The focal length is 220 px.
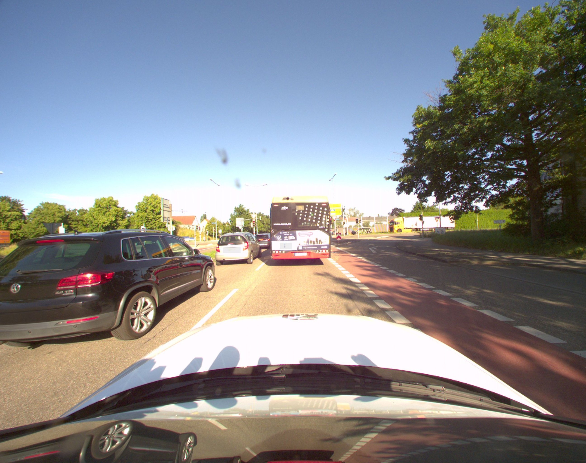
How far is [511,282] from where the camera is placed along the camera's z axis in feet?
20.3

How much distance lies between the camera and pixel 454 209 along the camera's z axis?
53.0ft

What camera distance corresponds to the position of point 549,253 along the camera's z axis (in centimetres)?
964

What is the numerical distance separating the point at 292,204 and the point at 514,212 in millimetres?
17471

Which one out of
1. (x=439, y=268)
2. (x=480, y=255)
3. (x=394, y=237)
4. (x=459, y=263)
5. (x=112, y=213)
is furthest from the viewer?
(x=112, y=213)

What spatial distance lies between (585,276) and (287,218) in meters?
9.42

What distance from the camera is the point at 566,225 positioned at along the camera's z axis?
36.5ft

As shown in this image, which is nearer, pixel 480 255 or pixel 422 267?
pixel 422 267

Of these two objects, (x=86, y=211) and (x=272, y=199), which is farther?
(x=86, y=211)

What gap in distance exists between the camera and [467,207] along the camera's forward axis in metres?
16.1

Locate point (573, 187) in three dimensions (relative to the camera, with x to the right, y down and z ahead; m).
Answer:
(17.80, -2.72, 14.14)

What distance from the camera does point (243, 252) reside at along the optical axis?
34.4ft

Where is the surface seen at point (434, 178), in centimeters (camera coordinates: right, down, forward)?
(890, -333, 1424)

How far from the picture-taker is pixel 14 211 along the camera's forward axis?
59.1 metres

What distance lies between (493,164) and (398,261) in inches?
312

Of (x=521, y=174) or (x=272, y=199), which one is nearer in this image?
(x=272, y=199)

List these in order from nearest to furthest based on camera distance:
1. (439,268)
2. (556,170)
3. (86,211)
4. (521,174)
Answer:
(439,268) → (521,174) → (556,170) → (86,211)

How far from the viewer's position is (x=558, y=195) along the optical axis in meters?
15.0

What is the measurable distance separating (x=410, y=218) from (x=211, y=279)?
188 ft

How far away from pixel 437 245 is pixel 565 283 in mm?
11061

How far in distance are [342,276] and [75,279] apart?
6.23 meters

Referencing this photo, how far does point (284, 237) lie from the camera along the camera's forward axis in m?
9.21

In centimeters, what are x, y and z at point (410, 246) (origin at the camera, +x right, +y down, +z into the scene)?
(868, 127, 1683)
